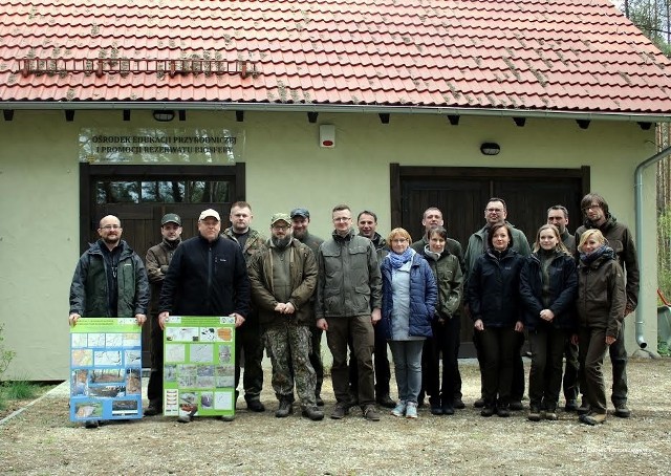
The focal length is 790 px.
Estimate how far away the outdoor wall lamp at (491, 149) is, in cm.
1002.3
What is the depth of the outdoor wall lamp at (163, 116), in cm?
932.8
